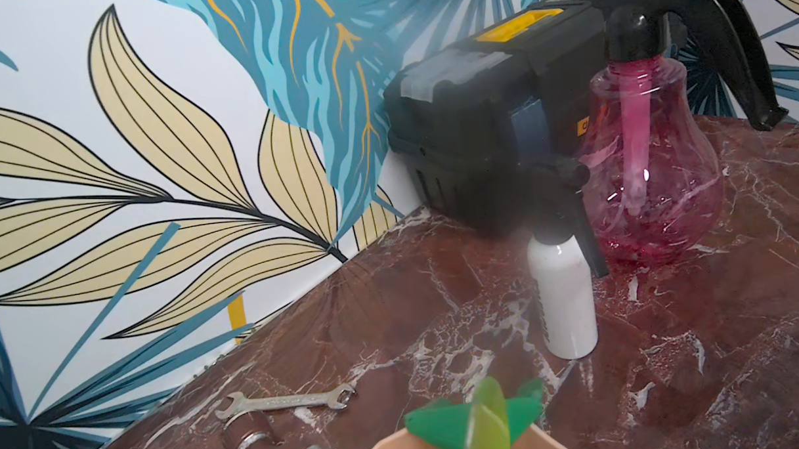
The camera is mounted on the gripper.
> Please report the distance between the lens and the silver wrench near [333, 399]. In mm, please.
418 millimeters
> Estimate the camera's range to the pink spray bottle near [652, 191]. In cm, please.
41.7 centimeters
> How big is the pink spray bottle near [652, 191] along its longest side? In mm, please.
238 millimeters
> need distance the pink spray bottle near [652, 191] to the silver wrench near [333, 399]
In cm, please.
35.3 centimeters
